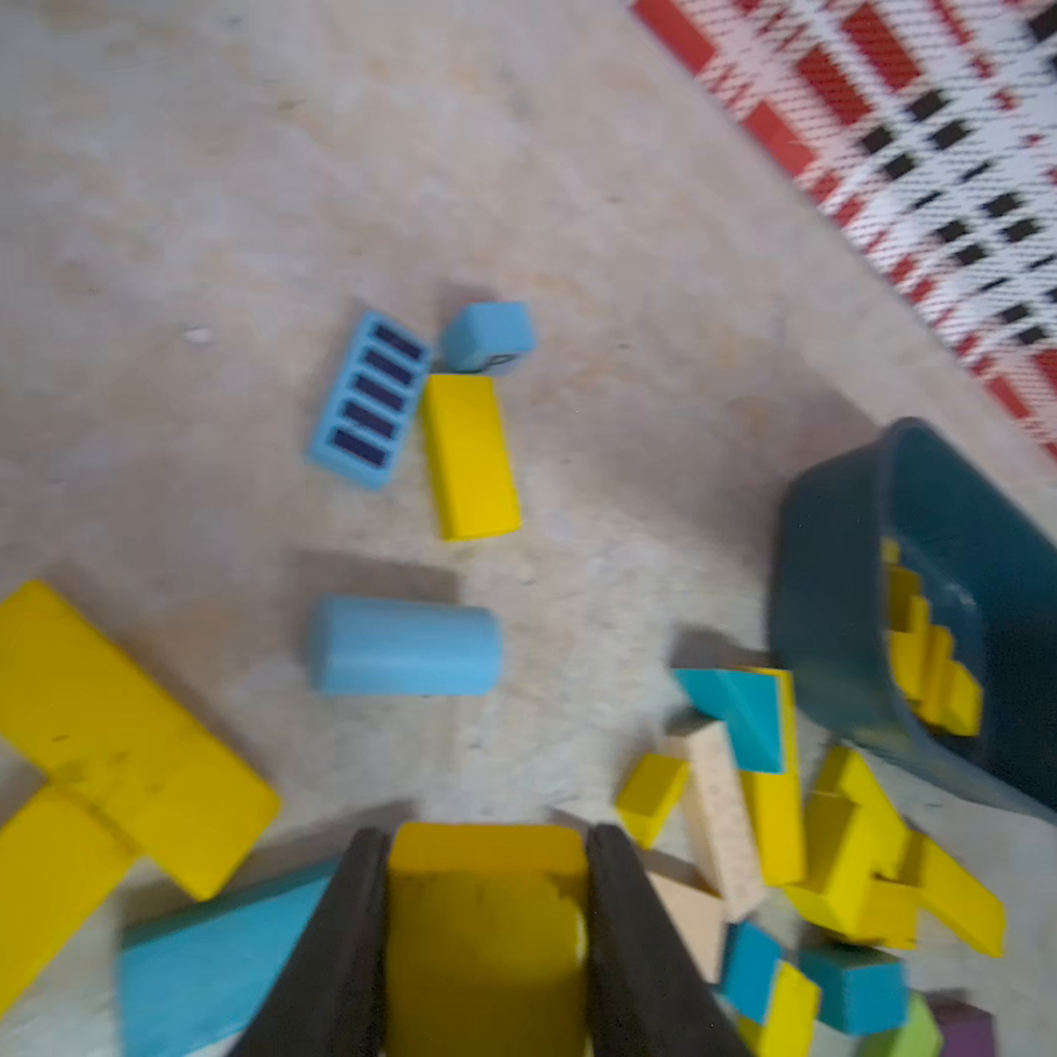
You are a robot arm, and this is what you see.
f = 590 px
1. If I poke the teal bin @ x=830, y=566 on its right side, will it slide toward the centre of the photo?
Yes.
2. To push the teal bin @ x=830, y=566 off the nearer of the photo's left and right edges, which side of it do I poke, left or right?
Left.
